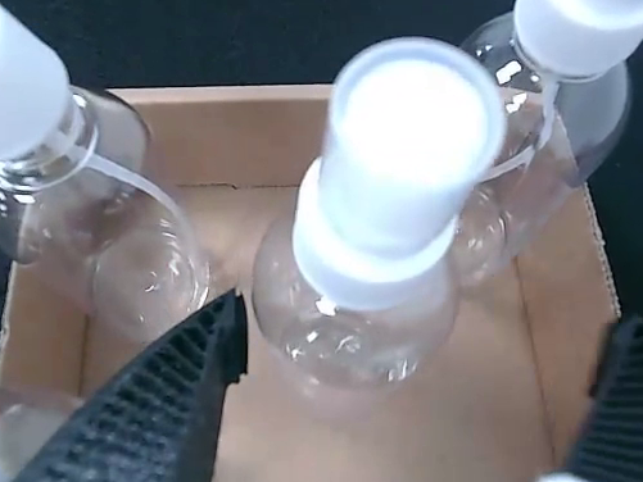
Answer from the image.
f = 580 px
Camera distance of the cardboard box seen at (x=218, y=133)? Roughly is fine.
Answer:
Maybe 18cm.
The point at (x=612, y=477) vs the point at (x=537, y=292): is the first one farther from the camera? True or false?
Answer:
false
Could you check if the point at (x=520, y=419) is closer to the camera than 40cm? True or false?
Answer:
true
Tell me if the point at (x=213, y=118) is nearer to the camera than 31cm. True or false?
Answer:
true
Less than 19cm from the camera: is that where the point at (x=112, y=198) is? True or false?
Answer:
true
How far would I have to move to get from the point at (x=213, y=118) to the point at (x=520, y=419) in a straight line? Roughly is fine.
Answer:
13cm or so.
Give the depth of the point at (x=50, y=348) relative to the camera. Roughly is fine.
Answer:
That's 16cm.
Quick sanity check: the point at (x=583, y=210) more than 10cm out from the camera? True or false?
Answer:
true
